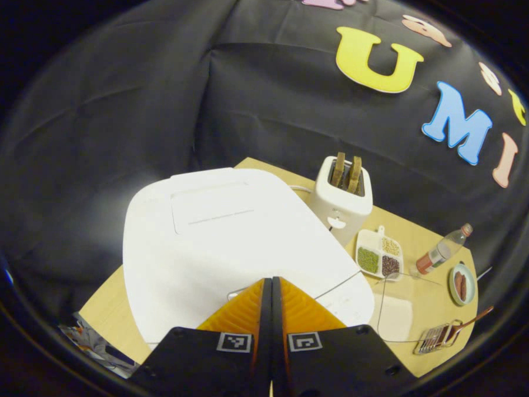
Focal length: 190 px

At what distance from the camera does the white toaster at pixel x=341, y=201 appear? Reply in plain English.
Roughly 0.366 m.
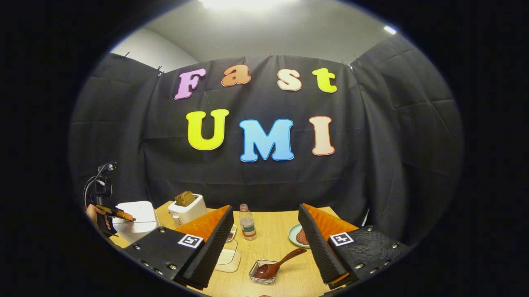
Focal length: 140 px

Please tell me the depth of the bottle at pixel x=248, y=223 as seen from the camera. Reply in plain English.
The depth is 0.459 m.
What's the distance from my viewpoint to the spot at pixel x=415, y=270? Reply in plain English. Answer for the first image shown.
The spot at pixel x=415, y=270 sits about 0.395 m away.
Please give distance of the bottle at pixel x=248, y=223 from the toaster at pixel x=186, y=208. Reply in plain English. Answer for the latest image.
Somewhere around 0.297 m.
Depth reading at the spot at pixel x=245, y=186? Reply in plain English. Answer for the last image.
Estimated at 0.872 m.
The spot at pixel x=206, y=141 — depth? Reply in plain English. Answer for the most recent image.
Looks like 0.876 m.
